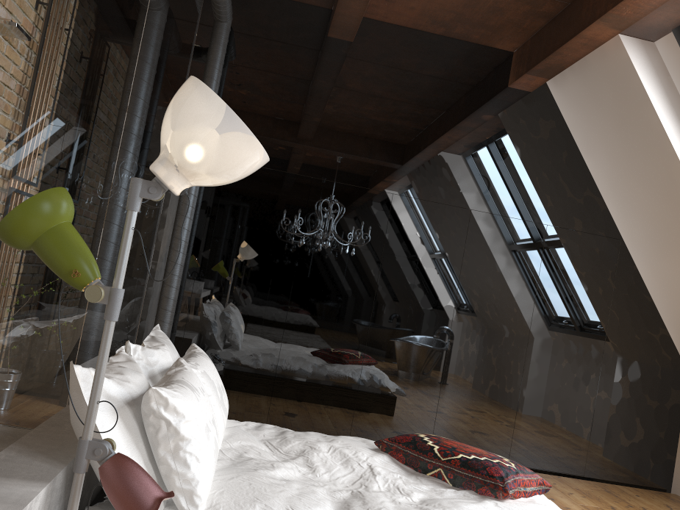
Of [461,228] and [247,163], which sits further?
[461,228]

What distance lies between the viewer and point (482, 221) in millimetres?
5324

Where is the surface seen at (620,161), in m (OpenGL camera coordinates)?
(2.15, 0.72, -5.00)

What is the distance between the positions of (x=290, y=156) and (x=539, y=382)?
8.97 feet

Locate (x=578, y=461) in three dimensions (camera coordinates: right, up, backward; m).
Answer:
(1.96, -1.70, -5.37)

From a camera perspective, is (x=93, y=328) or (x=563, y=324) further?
(x=563, y=324)

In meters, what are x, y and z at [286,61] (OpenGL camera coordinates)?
(-0.42, 1.53, -5.16)

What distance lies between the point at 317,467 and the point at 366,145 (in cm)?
300

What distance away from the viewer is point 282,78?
515cm

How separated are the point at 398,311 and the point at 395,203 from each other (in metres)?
0.86

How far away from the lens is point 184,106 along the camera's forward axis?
1.42 meters

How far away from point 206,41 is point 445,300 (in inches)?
110

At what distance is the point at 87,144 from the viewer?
228cm

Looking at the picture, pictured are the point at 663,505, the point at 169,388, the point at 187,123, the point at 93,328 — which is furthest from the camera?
the point at 663,505

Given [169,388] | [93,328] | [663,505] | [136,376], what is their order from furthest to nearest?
[663,505] > [93,328] > [136,376] > [169,388]

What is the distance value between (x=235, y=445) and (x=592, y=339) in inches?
142

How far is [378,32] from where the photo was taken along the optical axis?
5.26 metres

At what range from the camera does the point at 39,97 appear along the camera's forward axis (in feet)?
5.75

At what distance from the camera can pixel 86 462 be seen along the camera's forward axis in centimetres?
145

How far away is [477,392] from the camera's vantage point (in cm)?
528

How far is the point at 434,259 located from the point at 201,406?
3311 mm

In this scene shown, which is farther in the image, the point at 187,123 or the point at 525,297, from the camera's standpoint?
the point at 525,297

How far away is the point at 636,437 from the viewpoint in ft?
17.8
